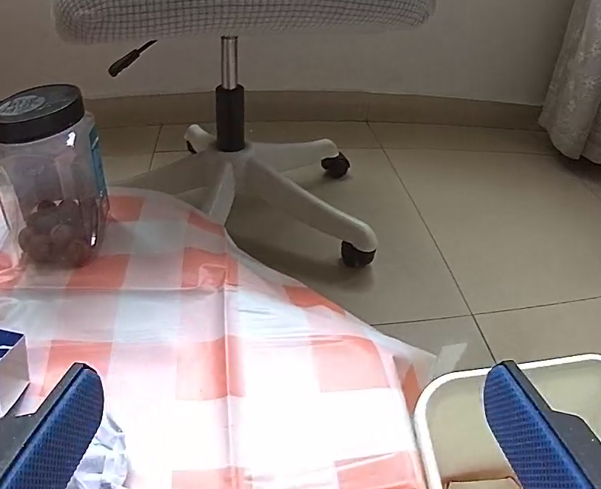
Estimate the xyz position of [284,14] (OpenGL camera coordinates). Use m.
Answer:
(-0.016, 0.239, -0.451)

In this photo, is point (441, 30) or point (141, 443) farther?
point (441, 30)

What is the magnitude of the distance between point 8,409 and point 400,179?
0.978 meters

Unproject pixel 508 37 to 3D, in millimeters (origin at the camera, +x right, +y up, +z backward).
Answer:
(635, 628, -1235)

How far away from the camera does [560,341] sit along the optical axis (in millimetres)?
734

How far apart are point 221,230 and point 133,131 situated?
2.809 ft

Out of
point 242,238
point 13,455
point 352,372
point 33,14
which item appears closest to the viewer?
point 13,455

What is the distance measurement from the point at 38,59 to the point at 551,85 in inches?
58.89

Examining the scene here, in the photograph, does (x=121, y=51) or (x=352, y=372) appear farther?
(x=121, y=51)

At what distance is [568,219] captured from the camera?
40.60 inches

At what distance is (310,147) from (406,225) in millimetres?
267

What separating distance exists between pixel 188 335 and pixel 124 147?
940 millimetres

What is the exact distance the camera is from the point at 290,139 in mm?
1238

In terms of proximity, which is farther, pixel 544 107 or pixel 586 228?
pixel 544 107

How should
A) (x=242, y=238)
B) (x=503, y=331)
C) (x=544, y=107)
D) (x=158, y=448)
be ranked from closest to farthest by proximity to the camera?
(x=158, y=448) < (x=503, y=331) < (x=242, y=238) < (x=544, y=107)

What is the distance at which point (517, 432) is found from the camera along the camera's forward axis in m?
0.091

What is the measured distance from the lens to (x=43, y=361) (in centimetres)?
33.9

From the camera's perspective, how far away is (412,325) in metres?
0.751

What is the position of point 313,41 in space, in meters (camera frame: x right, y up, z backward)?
(0.037, 0.552, -1.203)

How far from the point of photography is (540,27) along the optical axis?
3.995 ft

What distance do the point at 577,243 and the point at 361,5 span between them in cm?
80.1

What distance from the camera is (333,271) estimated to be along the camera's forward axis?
84.0 centimetres

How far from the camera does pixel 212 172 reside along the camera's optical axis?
2.665 ft
